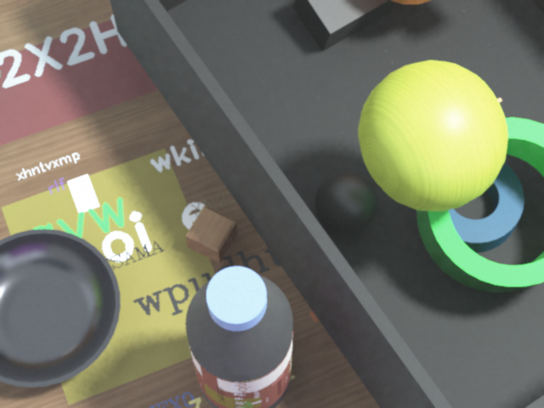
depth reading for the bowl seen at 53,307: 0.761 metres
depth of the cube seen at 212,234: 0.758 metres
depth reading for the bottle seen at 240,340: 0.622 metres
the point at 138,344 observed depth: 0.756 metres
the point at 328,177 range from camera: 0.763 metres
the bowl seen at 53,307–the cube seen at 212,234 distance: 0.109 metres
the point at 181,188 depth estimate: 0.796 metres
